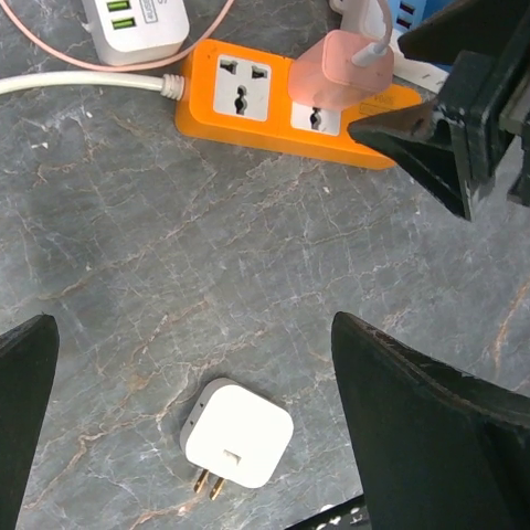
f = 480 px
Looking at a see-through print of this image from behind, is the orange socket strip to the left or right of the pink plug?
right
From the camera's view, which way should the orange socket strip be slid if it is meant to get closer to the pink plug sideways: right or left?
right
